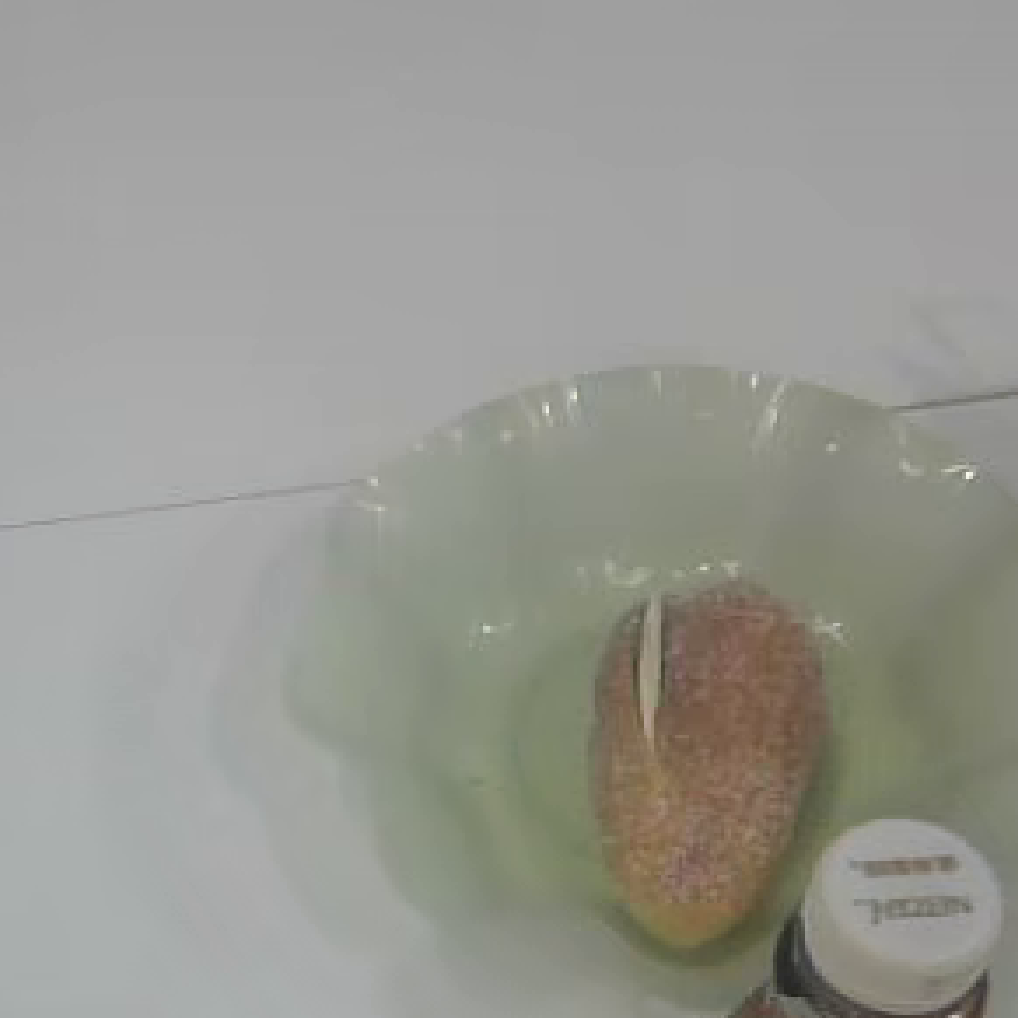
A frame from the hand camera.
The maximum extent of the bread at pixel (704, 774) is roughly 10 centimetres.
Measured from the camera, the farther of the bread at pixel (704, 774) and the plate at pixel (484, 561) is the plate.
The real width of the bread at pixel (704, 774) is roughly 6 centimetres.
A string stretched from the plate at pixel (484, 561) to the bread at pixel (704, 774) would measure 12 centimetres.
